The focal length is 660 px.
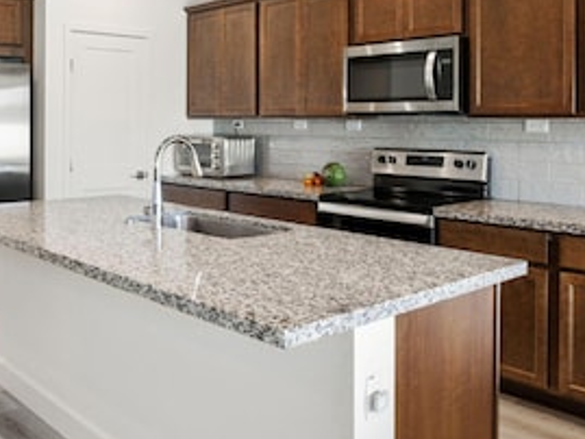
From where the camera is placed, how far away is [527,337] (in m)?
3.45

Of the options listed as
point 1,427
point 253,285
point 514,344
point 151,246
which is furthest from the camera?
point 514,344

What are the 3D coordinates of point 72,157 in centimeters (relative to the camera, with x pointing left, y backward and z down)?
(162, -469, -45)

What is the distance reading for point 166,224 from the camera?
2.77 meters

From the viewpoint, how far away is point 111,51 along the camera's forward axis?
15.9 ft

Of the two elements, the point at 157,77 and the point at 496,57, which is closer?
the point at 496,57

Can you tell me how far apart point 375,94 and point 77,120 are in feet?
7.04

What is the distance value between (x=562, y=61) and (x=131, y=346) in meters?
2.47

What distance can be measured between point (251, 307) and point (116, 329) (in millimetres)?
1093

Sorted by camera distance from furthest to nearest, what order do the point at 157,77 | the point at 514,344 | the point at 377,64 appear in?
the point at 157,77 → the point at 377,64 → the point at 514,344

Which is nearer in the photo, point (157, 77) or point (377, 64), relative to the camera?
point (377, 64)

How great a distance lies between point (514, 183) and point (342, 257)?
2223 mm

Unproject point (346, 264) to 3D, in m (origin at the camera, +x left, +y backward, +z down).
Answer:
(-0.14, -2.06, 0.12)

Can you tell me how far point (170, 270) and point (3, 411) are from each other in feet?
5.38

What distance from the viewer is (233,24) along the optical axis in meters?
4.97

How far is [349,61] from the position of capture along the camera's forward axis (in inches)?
168

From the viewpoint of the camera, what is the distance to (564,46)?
11.3ft

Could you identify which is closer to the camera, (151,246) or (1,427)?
(151,246)

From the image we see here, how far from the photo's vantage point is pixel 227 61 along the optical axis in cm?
508

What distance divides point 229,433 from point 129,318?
1.86ft

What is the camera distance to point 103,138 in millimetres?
4876

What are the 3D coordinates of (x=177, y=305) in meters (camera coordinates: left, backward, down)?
(0.29, -1.63, 0.20)

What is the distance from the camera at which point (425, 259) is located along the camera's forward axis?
2.17 meters
